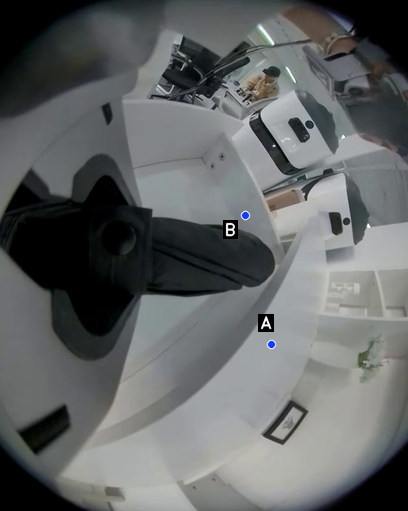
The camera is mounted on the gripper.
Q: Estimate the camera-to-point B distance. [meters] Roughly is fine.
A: 0.24 m.
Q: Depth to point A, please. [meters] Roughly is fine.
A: 0.10 m.
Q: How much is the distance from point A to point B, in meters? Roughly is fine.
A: 0.23 m.
